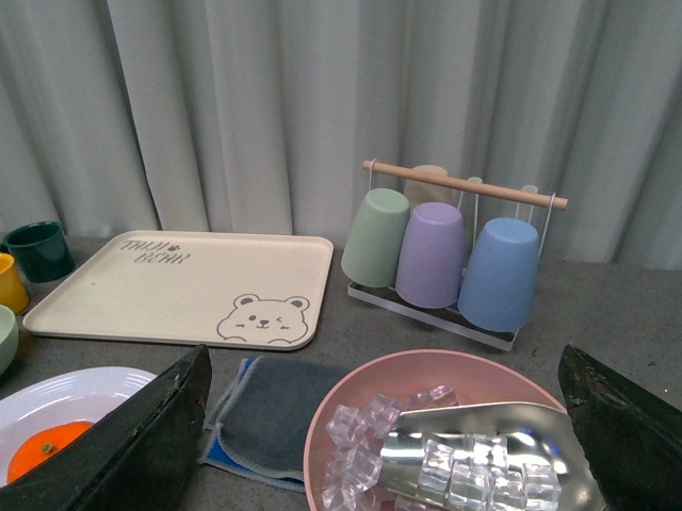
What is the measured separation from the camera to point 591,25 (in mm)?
543

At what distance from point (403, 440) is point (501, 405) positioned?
76mm

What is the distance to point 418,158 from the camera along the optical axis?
25.78 inches

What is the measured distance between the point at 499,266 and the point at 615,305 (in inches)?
11.17

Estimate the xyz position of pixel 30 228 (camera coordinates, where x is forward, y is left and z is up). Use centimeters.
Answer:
(64.8, 48.0, 5.0)

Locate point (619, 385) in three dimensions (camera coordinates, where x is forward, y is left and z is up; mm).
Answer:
(83, -55, -25)

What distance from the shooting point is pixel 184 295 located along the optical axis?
1.981 ft

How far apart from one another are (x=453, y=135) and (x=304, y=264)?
0.967ft

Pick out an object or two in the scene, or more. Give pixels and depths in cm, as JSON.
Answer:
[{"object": "plate", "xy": [64, 389], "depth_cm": 42.4}]

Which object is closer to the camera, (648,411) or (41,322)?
(648,411)

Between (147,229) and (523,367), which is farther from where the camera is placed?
(147,229)

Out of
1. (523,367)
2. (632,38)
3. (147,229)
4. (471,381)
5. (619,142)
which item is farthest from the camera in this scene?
(147,229)

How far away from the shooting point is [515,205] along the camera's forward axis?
0.53m

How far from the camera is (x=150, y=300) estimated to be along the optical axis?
1.952ft

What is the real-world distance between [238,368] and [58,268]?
0.37m

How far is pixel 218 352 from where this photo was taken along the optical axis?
50.8cm

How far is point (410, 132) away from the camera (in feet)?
2.11

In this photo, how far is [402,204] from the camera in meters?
0.49
